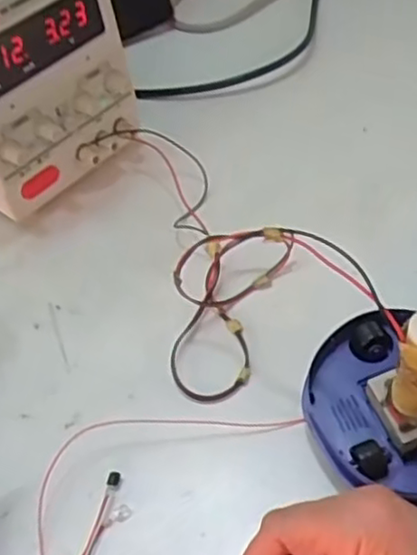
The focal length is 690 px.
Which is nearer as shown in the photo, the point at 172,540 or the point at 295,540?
the point at 295,540

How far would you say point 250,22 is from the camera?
0.65m

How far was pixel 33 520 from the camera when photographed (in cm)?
37.0

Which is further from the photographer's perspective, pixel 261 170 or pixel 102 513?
pixel 261 170

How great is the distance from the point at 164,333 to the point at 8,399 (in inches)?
3.94

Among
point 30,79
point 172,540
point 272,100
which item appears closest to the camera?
point 172,540

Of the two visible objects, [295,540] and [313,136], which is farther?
[313,136]

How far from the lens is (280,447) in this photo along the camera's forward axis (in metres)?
0.38

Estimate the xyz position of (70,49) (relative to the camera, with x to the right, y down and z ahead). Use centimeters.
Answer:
(-9.0, -15.0, 48.1)

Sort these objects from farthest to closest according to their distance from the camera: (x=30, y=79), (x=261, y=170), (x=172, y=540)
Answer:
(x=261, y=170), (x=30, y=79), (x=172, y=540)

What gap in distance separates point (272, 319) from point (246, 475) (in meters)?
0.10

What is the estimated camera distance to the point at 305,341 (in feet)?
1.37

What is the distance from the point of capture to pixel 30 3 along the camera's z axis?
44.2 cm

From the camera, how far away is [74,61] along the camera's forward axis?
48.8 cm

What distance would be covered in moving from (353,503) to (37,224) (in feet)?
1.09

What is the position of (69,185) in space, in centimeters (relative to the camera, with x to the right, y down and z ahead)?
(-10.1, -6.6, 52.6)

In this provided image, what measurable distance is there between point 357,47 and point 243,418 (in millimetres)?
378

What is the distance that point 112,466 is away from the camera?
379 mm

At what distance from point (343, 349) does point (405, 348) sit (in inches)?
3.43

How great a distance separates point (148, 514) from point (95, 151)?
276 millimetres

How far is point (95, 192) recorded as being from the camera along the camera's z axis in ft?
1.77

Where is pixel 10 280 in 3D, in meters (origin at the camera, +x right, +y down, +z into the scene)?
(-0.134, 0.003, 0.490)

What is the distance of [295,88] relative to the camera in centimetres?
58.2
